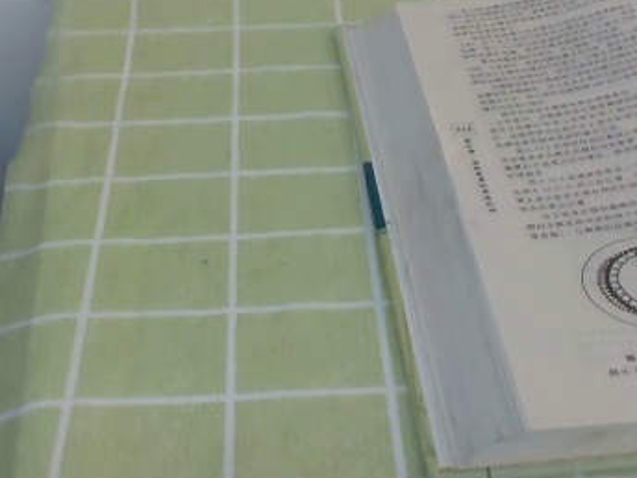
From the camera's viewpoint, the farther of pixel [510, 241] and pixel [60, 139] is pixel [60, 139].
Pixel [239, 341] and pixel [19, 36] differ in depth, and the closer of them is pixel [239, 341].
The real-world distance between pixel [239, 341] and pixel [510, 241] is approximately 3.8 inches.
Of pixel [315, 388] and pixel [299, 225], the more distant from the viewpoint is pixel [299, 225].
The straight-line distance between pixel [299, 225] and pixel [60, 139] is 4.6 inches.
